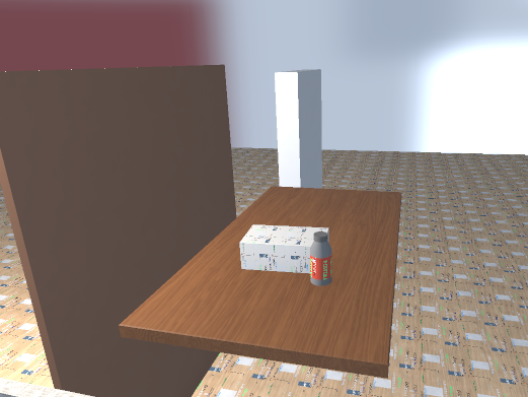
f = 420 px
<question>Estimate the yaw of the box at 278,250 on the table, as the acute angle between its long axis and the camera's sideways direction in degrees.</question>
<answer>15</answer>
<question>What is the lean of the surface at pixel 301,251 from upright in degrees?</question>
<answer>1</answer>
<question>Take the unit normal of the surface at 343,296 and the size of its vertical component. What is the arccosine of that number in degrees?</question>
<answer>0</answer>
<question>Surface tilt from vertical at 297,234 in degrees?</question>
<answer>90</answer>
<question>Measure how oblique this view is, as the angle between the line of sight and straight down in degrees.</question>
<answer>72</answer>
